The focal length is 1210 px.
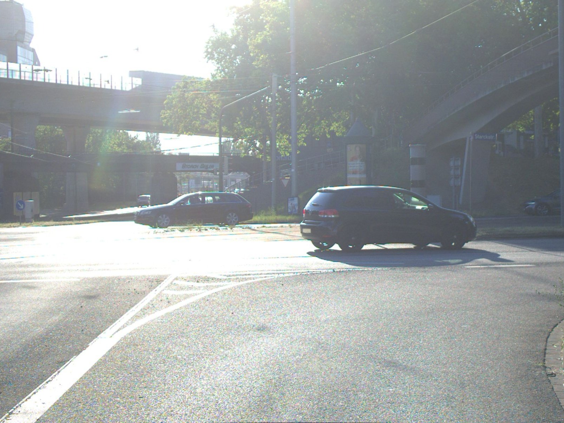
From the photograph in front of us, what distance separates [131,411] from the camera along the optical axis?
8093 millimetres

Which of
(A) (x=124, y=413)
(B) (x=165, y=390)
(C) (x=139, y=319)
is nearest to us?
(A) (x=124, y=413)

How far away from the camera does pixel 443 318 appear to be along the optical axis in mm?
14147

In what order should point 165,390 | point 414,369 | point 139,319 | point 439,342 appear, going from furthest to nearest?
point 139,319
point 439,342
point 414,369
point 165,390

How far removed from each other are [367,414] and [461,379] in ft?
5.55

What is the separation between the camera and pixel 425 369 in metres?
10.2

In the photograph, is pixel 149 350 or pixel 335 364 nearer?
pixel 335 364

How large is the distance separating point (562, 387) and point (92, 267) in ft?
47.6

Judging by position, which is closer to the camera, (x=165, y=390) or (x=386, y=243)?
(x=165, y=390)

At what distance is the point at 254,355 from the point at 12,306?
18.4ft

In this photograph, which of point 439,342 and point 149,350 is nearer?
point 149,350

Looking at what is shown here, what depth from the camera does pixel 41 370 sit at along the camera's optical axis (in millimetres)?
9896

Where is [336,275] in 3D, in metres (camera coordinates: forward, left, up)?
(20.12, -0.90, -1.06)

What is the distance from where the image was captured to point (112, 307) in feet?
50.4

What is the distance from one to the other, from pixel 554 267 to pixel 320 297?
7516 mm

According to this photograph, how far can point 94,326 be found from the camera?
13182 millimetres

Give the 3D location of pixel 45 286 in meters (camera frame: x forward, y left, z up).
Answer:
(18.42, 3.60, -1.13)

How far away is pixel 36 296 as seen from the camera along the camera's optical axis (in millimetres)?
17111

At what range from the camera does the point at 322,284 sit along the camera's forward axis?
736 inches

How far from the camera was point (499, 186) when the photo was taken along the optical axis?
7438 cm

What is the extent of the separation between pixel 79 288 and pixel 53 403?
9399 millimetres

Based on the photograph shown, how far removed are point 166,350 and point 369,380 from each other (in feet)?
8.11

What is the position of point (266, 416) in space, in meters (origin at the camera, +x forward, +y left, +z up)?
(8.10, 0.10, -1.37)
